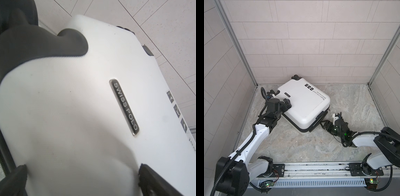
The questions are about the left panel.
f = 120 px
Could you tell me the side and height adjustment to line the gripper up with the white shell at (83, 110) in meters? right by 0.002 m and up by 0.039 m
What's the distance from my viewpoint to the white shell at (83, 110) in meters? 0.098 m
